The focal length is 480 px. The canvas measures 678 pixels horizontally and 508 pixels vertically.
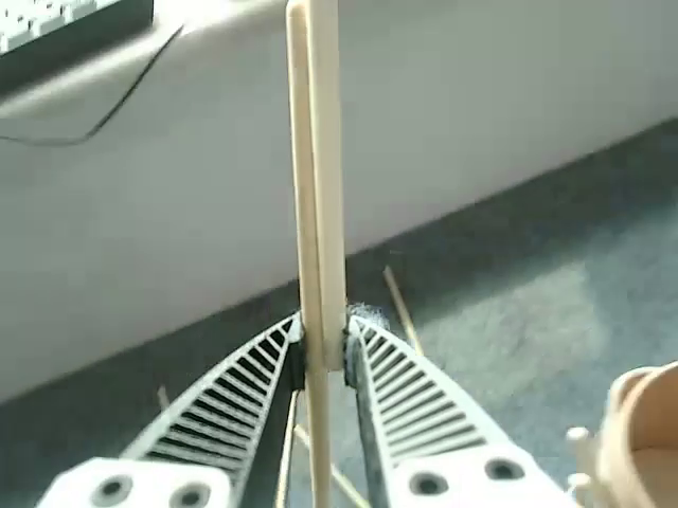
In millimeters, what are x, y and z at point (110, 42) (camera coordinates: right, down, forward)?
(-141, -132, 298)

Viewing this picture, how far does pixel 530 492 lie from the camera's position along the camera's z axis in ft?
0.234

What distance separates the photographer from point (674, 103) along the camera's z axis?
0.497 metres

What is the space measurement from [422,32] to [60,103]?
252mm

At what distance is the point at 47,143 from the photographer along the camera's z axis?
1.082 feet

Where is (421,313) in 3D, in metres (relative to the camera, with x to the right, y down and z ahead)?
(0.078, 0.056, 0.451)

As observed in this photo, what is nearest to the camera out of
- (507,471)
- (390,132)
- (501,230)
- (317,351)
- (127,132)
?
(507,471)

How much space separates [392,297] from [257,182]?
0.171 metres

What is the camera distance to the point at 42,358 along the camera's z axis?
48.2cm

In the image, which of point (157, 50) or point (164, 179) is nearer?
point (157, 50)

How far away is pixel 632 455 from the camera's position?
25.0 centimetres

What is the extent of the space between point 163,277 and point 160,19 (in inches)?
9.36

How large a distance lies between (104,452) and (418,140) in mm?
403

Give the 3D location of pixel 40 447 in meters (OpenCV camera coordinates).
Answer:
(-0.285, 0.184, 0.457)

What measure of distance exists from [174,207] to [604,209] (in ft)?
1.333

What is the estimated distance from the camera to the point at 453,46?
1.221 feet

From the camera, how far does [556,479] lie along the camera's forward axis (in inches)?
13.40

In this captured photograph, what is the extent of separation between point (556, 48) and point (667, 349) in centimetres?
26.2

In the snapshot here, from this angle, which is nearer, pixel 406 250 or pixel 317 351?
pixel 317 351

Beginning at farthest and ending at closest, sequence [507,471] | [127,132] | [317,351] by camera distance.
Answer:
1. [127,132]
2. [317,351]
3. [507,471]

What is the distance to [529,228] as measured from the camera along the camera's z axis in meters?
0.481

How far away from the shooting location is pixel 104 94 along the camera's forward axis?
12.06 inches

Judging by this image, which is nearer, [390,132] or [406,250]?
[390,132]
